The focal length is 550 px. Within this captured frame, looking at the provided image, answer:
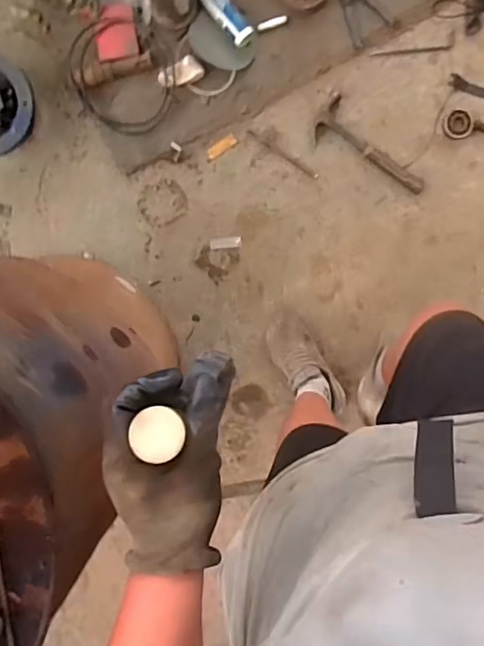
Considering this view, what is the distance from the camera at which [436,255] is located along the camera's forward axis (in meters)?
1.416

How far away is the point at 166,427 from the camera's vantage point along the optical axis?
40.4cm

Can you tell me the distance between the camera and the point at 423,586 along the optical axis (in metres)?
0.315

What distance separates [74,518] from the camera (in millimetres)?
645

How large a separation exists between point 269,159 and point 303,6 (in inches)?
14.09

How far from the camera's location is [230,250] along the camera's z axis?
1.393 metres

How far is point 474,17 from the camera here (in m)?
1.330

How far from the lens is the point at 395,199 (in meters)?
1.375

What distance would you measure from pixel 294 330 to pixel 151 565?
98.0 centimetres

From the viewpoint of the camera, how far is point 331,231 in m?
1.399

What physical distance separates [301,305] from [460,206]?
479mm

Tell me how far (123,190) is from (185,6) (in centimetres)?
44.2

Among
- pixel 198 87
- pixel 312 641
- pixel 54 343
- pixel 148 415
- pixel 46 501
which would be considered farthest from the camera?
pixel 198 87

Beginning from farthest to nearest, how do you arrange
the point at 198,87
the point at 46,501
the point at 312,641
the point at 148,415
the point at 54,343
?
1. the point at 198,87
2. the point at 54,343
3. the point at 46,501
4. the point at 148,415
5. the point at 312,641

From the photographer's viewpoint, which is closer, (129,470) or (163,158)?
(129,470)

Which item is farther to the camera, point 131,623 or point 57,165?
point 57,165

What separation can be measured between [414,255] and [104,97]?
860 millimetres

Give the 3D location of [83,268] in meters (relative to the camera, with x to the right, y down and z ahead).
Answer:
(-0.324, -0.113, 1.139)

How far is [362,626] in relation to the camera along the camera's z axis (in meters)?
0.302

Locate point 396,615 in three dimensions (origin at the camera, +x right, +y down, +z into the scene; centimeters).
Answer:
(8.4, 15.8, 30.2)

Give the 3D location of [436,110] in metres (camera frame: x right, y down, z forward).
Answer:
(0.481, -0.527, 1.354)

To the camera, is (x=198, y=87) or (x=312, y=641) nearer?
(x=312, y=641)

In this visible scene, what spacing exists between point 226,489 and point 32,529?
34.47 inches
